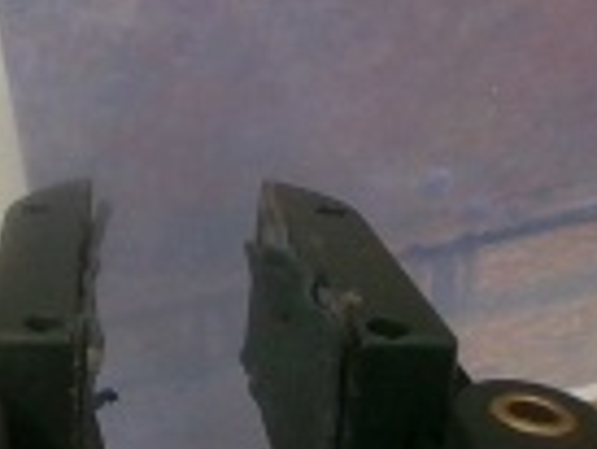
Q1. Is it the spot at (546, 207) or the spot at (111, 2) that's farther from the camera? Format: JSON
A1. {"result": "spot at (546, 207)"}

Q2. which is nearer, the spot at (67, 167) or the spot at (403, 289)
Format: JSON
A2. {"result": "spot at (403, 289)"}

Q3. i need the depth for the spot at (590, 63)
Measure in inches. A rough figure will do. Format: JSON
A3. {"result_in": 6}

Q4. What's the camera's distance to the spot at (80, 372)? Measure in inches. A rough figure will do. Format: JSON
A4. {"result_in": 3}

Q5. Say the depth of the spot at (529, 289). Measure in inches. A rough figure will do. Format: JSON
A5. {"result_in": 7}

